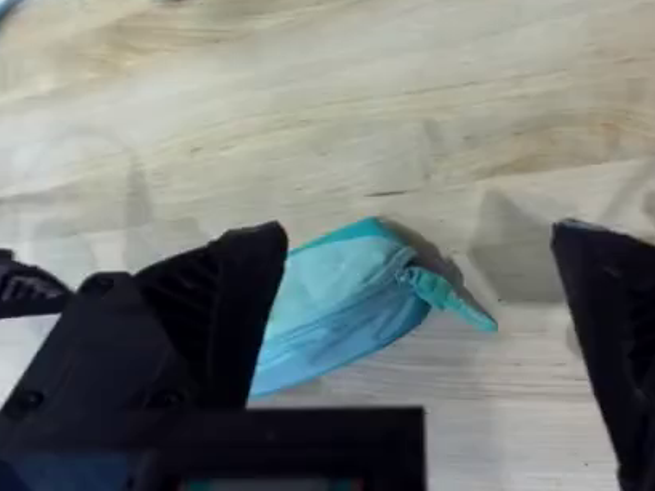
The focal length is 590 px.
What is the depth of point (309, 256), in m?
0.374
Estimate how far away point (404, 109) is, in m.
0.393
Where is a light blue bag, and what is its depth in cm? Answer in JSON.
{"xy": [356, 296], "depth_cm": 34.2}
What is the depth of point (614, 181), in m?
0.336
